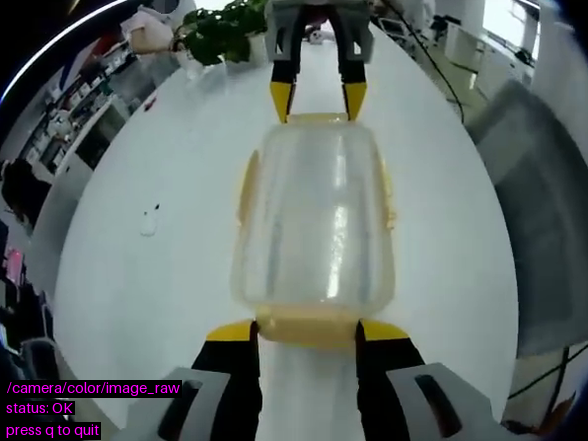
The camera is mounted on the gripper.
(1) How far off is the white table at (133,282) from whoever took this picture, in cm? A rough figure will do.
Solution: Approximately 27 cm.
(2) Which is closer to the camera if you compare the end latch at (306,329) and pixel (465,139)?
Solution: The end latch at (306,329) is nearer.
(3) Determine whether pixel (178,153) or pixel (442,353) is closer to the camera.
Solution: It's pixel (442,353).
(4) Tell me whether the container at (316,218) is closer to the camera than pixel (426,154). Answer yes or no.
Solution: yes
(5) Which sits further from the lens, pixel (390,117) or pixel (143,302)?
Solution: Probably pixel (390,117).
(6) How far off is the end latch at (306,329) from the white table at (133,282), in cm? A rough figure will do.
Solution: Looks like 32 cm.
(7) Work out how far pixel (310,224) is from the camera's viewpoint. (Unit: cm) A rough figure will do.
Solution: Depth: 21 cm.
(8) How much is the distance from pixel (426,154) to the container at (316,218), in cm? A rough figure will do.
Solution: Around 22 cm, point to point.
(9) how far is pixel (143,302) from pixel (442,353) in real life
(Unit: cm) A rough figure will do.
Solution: They're about 41 cm apart.
